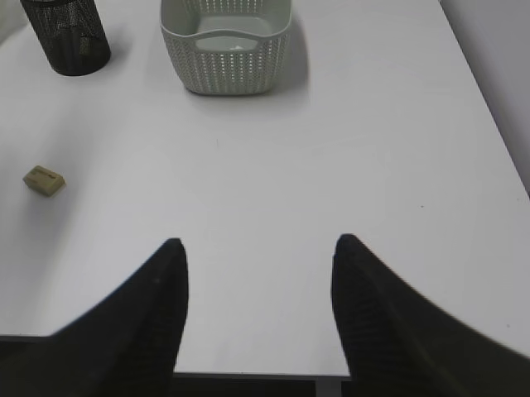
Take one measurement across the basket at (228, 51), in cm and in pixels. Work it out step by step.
Actual span: about 12.9 cm
Edges: (167, 47), (286, 47)
Span in the image = 286 - 167 = 119 px
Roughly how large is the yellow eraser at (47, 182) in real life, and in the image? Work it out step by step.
Actual span: about 3.3 cm
Edges: (28, 173), (58, 188)
Span in the image = sqrt((58 - 28)^2 + (188 - 173)^2) = 34 px
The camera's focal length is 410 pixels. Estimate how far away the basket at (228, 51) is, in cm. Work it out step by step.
Distance = focal length * actual span / span in the image = 410 * 12.9 / 119 = 44.4 cm
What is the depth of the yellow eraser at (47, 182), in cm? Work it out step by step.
Distance = focal length * actual span / span in the image = 410 * 3.3 / 34 = 39.8 cm
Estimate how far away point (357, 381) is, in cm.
10.0
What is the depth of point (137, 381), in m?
0.08
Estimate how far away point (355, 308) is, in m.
0.10
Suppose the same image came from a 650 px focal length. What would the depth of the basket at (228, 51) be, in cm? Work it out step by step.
Distance = focal length * actual span / span in the image = 650 * 12.9 / 119 = 70.5 cm
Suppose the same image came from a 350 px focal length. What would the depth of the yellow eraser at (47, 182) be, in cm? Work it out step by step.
Distance = focal length * actual span / span in the image = 350 * 3.3 / 34 = 34.0 cm
